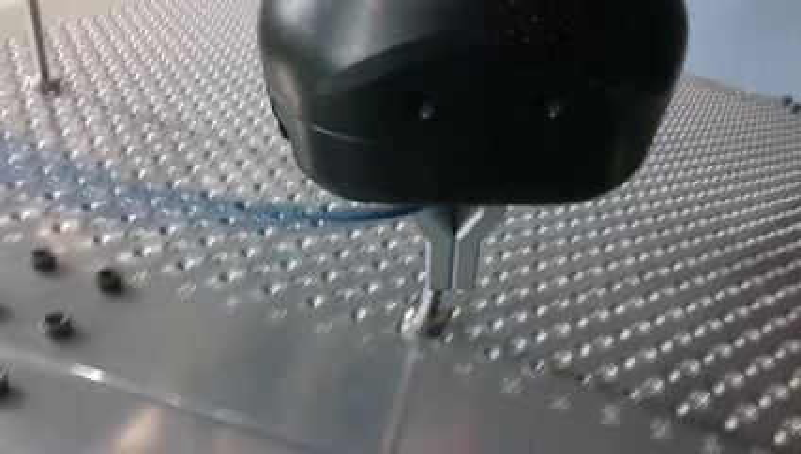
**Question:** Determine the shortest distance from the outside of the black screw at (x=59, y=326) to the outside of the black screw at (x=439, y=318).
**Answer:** about 139 mm

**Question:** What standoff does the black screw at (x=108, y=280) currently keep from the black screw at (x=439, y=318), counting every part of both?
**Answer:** about 129 mm

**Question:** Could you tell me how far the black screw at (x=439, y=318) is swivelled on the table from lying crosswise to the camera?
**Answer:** about 65°

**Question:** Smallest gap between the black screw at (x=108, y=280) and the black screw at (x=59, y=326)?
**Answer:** about 19 mm

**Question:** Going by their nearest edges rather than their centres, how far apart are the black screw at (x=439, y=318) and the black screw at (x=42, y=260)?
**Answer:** about 158 mm

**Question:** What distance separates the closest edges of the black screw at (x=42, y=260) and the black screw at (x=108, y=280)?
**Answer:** about 19 mm

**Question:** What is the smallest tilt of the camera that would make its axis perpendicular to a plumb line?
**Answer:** about 32°

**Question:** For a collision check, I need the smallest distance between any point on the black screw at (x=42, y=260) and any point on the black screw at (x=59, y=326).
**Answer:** about 28 mm

